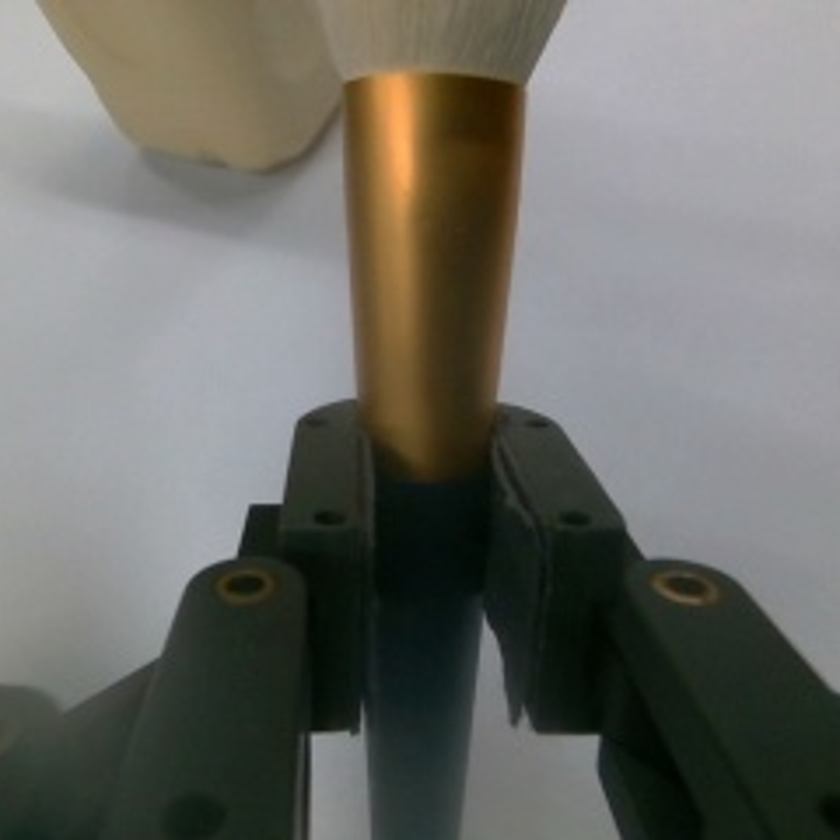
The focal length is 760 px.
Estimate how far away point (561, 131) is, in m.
0.243
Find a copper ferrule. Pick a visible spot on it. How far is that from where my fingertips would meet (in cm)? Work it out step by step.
Where the fingertips would meet: pixel (415, 463), depth ≈ 11.2 cm
Copper ferrule: pixel (432, 124), depth ≈ 7.6 cm
Ahead = object depth - fingertip depth = 7.6 - 11.2 = -3.6 cm
Right of the fingertips ≈ -0.1 cm
Down from the fingertips ≈ -3.6 cm
Distance = √(ahead² + right² + down²) = √((-3.6)² + (-0.1)² + (-3.6)²) = 5.1 cm
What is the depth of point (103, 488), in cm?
21.8
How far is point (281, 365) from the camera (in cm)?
22.4
